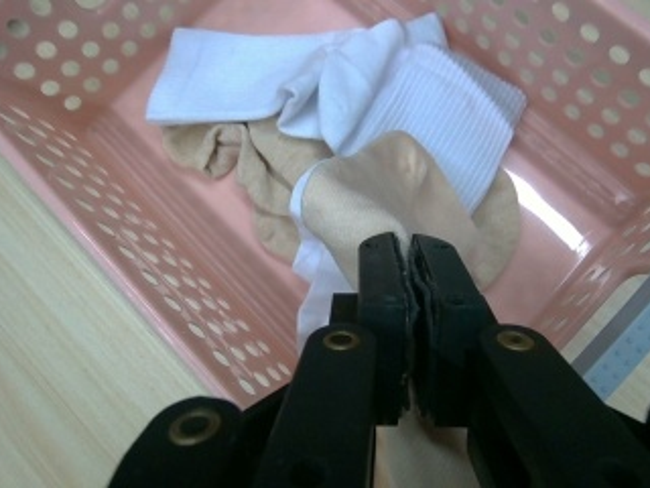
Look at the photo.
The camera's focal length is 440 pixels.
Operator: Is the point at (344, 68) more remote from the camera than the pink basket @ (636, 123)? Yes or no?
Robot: yes
